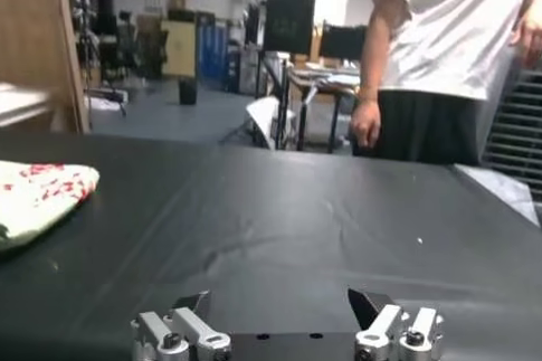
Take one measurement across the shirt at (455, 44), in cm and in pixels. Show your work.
Real size ≈ 27.6 cm
Edge pixels: (392, 38), (502, 50)
Size in the image = √((502 − 392)² + (50 − 38)²) = 111 px
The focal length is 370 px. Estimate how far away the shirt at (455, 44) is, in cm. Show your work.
Distance = focal length × real size ÷ size in the image = 370 × 27.6 ÷ 111 = 92.0 cm
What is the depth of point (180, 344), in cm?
14.9
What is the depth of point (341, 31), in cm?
382.4
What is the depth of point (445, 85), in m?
0.956
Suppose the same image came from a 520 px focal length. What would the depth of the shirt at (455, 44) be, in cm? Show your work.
Distance = focal length × real size ÷ size in the image = 520 × 27.6 ÷ 111 = 129.3 cm
